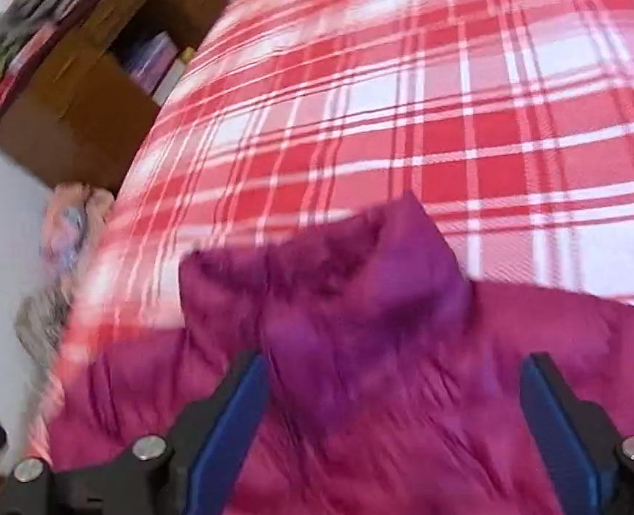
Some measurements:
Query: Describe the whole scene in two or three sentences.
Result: A shiny magenta-purple garment with a raised collar lies on a surface covered with red and white plaid fabric. Two dark gripper fingers with blue inner faces reach in over it from the bottom of the view. In the upper left there is brown wooden furniture with some items on it, and a few soft-looking things sit along the left side.
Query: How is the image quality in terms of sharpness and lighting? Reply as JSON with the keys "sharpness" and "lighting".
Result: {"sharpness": "somewhat blurry", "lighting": "bright enough to see the scene clearly"}
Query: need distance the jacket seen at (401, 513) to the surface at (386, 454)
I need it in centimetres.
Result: 3.1 cm
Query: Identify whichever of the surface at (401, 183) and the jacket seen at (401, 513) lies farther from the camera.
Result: the surface at (401, 183)
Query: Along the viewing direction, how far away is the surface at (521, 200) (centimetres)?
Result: 24.2 cm
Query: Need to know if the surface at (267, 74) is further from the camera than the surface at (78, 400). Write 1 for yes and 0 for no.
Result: 1
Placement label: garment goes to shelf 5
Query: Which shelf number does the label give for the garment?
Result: Shelf 5
